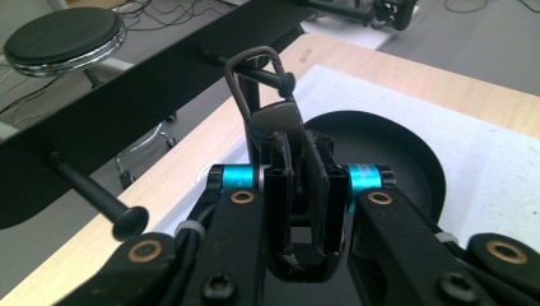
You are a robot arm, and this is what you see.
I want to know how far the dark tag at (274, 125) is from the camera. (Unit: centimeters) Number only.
11.6

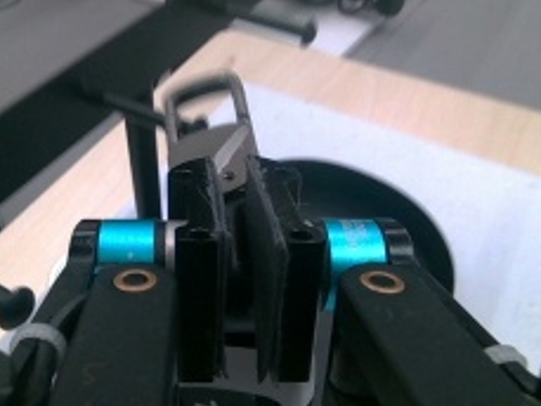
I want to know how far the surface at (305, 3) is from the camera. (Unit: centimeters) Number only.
181.7

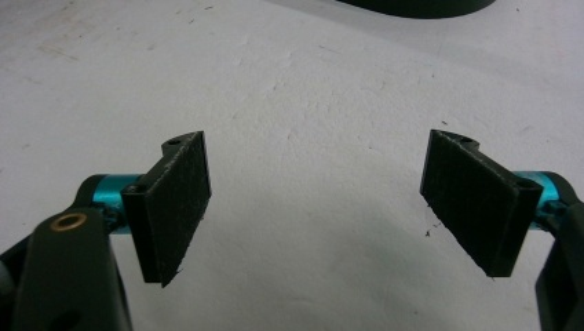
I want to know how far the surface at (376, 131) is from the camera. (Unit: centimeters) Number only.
14.0

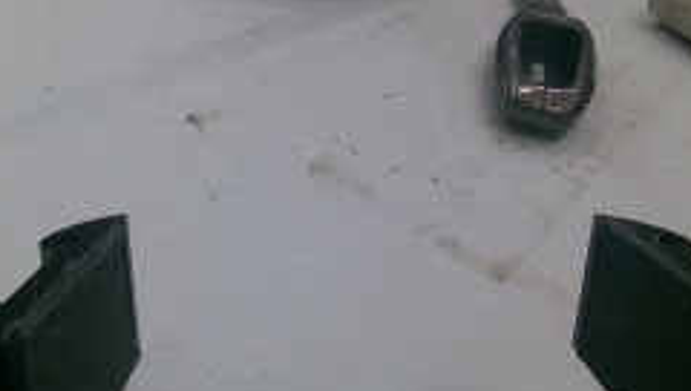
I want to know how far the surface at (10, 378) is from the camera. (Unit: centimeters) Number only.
6.4

